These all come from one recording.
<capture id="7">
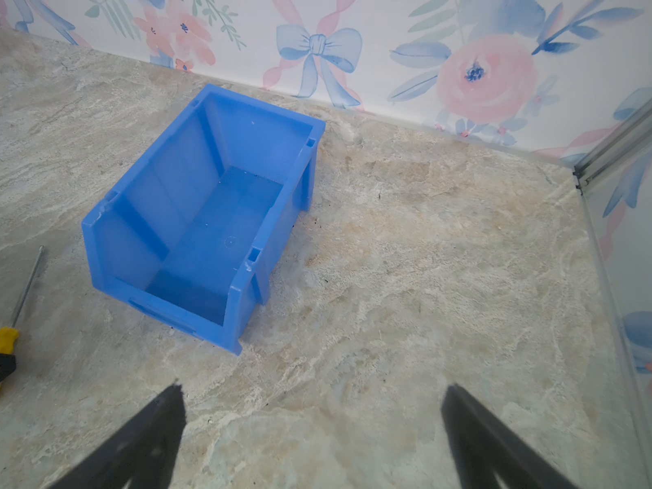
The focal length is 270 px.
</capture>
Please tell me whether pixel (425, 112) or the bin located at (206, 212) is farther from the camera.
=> pixel (425, 112)
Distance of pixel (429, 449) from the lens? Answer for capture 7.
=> 27.5cm
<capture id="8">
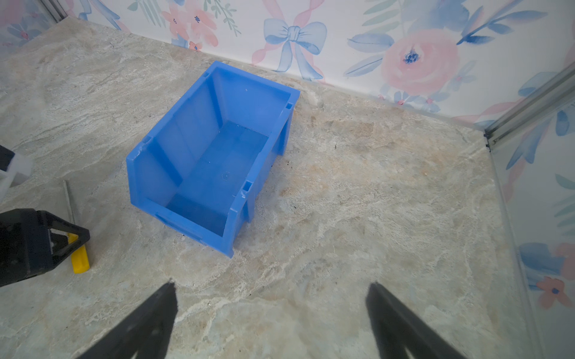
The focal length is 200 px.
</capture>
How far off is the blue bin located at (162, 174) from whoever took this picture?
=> 29.9cm
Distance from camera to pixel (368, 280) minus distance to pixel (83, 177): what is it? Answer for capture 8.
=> -4.8cm
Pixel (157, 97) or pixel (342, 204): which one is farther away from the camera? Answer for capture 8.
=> pixel (157, 97)
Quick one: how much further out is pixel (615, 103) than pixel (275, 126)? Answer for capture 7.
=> 9.2cm
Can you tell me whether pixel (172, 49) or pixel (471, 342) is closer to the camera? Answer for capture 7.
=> pixel (471, 342)
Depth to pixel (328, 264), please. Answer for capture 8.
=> 30.8cm
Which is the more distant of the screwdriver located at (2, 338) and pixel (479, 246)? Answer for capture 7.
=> pixel (479, 246)
